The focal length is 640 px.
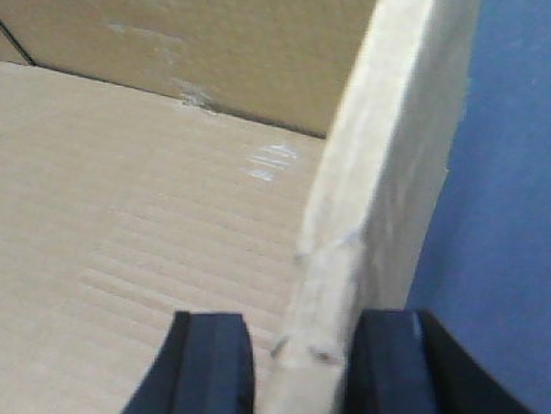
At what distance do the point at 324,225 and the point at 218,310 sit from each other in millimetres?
208

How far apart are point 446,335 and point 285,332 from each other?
0.96 inches

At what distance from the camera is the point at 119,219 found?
332 millimetres

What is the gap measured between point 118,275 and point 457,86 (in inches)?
7.67

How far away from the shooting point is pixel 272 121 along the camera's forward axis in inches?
13.48

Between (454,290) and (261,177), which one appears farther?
(454,290)

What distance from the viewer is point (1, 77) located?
40.6 centimetres

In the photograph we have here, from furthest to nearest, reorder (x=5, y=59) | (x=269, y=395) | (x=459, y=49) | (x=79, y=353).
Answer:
(x=5, y=59)
(x=79, y=353)
(x=459, y=49)
(x=269, y=395)

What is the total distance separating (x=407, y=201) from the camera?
0.135 m

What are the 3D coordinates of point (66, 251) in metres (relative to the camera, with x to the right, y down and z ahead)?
(-0.105, 0.022, 0.329)

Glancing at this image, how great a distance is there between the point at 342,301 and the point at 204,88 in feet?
0.866

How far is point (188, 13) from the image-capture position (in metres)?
0.295

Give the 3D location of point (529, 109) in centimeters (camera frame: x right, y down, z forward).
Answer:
(22.2, -8.5, 55.4)

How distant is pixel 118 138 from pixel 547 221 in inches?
13.09

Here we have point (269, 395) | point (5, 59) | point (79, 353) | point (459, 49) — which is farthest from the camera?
point (5, 59)

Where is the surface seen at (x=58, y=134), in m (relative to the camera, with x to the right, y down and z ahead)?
(-0.123, -0.042, 0.371)

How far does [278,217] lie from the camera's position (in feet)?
1.044

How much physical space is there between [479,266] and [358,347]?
0.411m

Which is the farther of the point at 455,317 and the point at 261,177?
the point at 455,317

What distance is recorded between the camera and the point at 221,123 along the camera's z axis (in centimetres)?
35.3

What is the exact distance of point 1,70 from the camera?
410 millimetres

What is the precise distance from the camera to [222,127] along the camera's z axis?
0.351m

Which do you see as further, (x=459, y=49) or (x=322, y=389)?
(x=459, y=49)
